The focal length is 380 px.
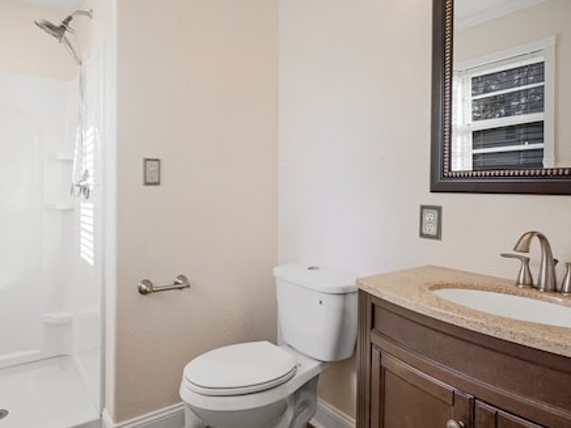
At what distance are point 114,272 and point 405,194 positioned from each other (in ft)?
4.31

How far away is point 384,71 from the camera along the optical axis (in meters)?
1.66

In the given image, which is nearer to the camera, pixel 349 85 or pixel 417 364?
pixel 417 364

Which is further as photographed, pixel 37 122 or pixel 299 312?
pixel 37 122

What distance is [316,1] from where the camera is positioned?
193cm

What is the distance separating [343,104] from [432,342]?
1.15 m

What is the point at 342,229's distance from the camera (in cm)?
188

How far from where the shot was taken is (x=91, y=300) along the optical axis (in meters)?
2.01

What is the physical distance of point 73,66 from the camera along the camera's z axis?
2.45 m

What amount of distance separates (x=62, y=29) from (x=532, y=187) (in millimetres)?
2417

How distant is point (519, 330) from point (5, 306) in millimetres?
2733

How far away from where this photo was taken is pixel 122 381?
1.72 meters

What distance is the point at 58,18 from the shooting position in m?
2.36

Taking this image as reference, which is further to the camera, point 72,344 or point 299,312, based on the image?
point 72,344

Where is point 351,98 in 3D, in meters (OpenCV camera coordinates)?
(0.30, -0.54, 1.80)

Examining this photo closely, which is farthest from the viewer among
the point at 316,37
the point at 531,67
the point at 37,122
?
the point at 37,122

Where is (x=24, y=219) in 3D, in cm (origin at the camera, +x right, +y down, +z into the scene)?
(-176, 4, 235)

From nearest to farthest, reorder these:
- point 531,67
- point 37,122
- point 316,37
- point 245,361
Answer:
point 531,67
point 245,361
point 316,37
point 37,122

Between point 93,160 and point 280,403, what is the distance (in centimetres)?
149

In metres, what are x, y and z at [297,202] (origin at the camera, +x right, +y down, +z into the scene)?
(0.06, -0.07, 2.12)

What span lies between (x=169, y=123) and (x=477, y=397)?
61.1 inches

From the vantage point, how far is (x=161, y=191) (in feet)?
5.85

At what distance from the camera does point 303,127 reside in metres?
2.05
